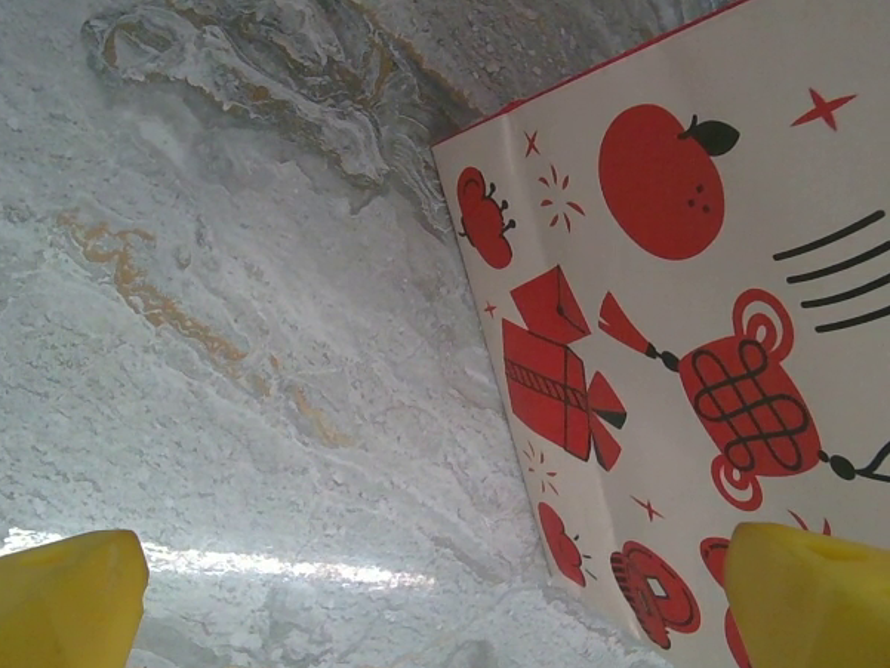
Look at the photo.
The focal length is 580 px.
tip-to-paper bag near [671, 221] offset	right: 0.062 m, up: 0.035 m, forward: 0.080 m
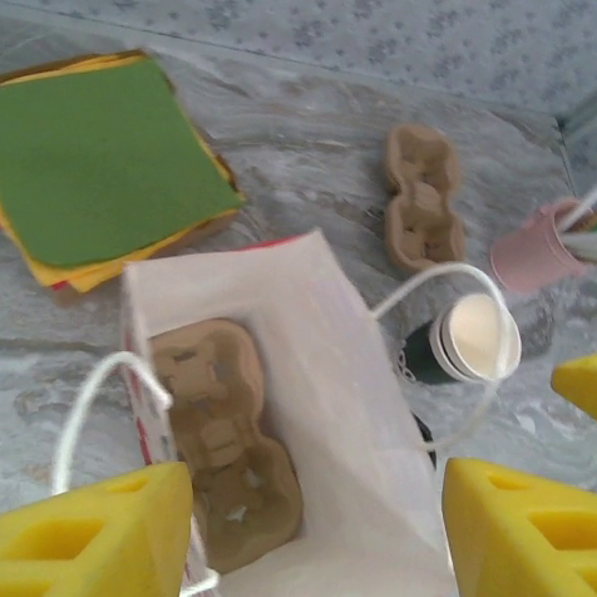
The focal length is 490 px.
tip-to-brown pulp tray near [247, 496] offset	left: 0.063 m, down: 0.298 m, forward: 0.274 m
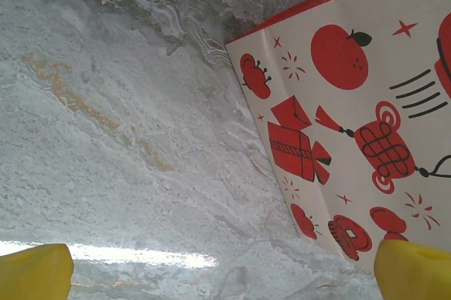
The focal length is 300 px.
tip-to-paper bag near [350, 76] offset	right: 0.071 m, up: 0.034 m, forward: 0.099 m
